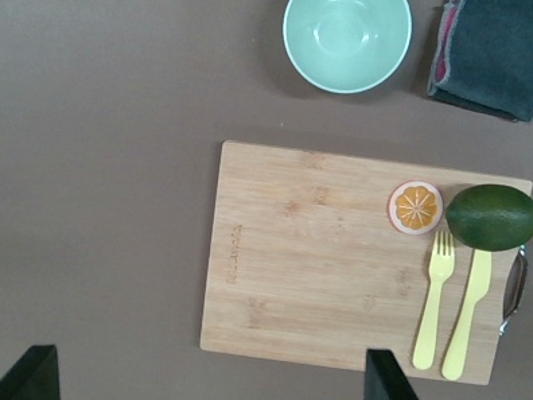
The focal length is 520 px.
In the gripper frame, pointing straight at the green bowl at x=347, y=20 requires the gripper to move up.
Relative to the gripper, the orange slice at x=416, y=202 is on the right.
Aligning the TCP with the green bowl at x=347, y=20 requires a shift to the right.
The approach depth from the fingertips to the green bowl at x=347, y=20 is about 38 centimeters.
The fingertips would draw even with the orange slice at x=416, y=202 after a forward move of 38 centimeters.
